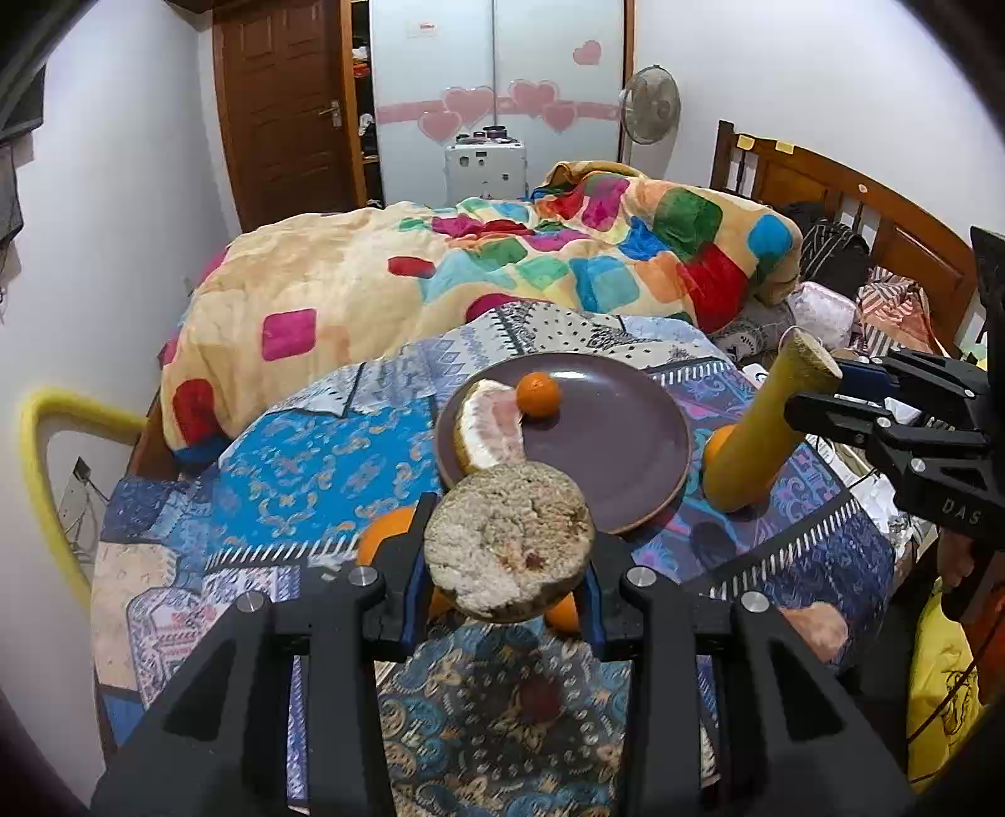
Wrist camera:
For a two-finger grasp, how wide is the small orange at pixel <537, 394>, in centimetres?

Around 4 centimetres across.

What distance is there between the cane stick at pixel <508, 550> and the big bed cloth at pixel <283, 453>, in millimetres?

Around 300 millimetres, point to point.

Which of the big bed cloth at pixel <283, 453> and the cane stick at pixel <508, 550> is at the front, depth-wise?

The cane stick is in front.

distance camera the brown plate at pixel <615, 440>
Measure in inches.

About 12 inches.

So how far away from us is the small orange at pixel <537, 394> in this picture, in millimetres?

Roughly 303 millimetres from the viewpoint.

